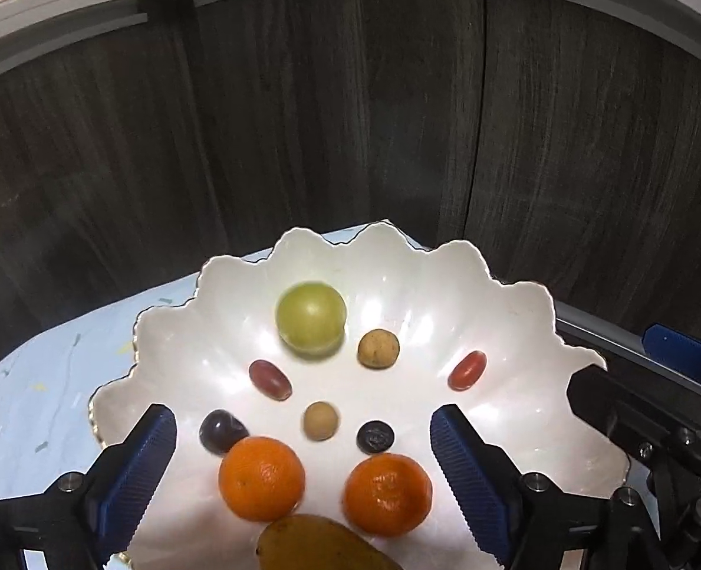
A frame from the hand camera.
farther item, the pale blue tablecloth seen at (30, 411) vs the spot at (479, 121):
the spot at (479, 121)
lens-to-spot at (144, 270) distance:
0.464m
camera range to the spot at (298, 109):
0.385m
